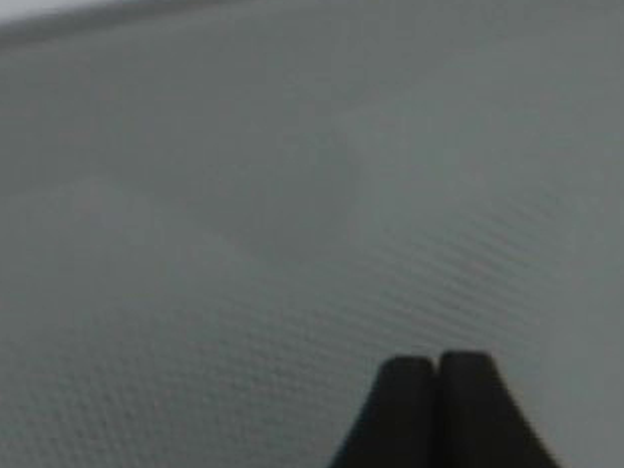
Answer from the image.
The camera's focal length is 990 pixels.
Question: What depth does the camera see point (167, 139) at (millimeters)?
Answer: 112 millimeters

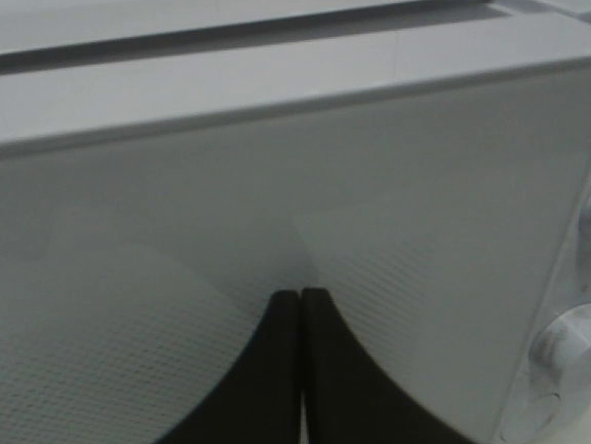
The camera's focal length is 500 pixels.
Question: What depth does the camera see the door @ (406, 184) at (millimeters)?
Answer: 119 millimeters

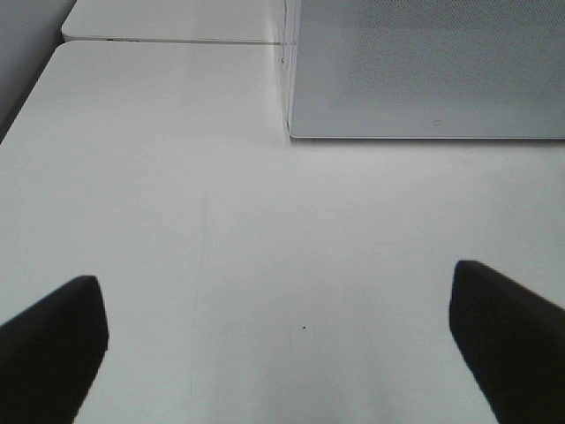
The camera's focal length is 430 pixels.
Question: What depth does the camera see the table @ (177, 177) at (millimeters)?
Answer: 500 millimeters

